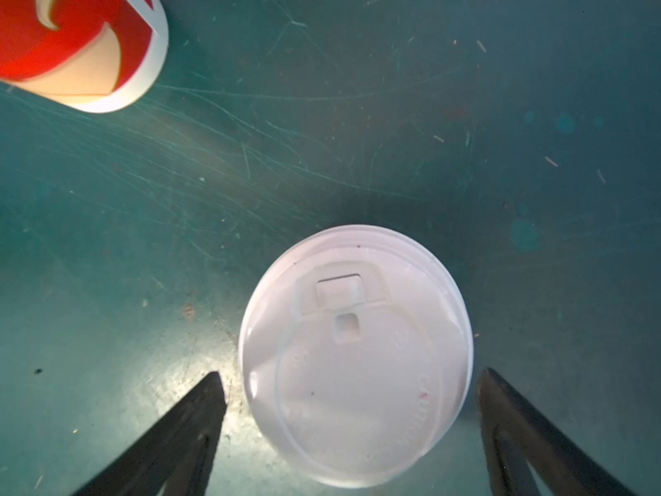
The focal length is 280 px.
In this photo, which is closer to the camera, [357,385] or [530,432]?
[530,432]

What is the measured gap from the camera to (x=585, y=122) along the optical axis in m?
0.112

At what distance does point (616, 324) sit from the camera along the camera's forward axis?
112 millimetres

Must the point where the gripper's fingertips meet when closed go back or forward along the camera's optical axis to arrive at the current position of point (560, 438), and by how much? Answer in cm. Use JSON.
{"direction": "back", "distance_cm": 3.1}

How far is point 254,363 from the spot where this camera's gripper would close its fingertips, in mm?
34

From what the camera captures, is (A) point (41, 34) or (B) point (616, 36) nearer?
(A) point (41, 34)

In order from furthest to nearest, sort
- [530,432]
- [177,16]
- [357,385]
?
[177,16], [357,385], [530,432]

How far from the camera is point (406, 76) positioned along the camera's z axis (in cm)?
11.6

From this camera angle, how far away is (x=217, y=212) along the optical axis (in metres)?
0.122

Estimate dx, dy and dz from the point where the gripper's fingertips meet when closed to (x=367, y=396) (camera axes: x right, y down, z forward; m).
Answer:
(0.008, 0.001, 0.003)

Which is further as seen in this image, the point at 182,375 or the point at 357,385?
the point at 182,375

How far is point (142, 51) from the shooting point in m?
0.112

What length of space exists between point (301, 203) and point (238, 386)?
0.077 meters

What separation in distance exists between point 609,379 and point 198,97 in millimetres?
206

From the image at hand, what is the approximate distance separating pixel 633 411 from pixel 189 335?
18.7 centimetres

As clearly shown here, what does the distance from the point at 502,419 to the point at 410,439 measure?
0.031m

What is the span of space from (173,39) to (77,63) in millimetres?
40

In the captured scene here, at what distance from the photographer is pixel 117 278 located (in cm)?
12.4

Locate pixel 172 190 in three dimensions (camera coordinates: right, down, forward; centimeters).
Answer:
(-6.8, -2.3, 12.3)

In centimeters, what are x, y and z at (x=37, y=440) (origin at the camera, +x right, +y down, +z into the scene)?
(-12.5, 7.7, 12.7)

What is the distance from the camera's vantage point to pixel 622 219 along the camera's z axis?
0.111 m

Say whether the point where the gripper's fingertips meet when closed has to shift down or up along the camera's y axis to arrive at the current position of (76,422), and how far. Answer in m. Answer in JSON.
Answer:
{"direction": "down", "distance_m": 0.022}

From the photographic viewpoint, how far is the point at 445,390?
3.92 inches

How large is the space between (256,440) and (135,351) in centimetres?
6.3

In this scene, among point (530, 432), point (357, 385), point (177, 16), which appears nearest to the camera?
point (530, 432)

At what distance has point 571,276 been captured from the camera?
113mm

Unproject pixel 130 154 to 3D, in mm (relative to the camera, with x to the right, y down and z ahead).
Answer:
(-87, -38, 124)
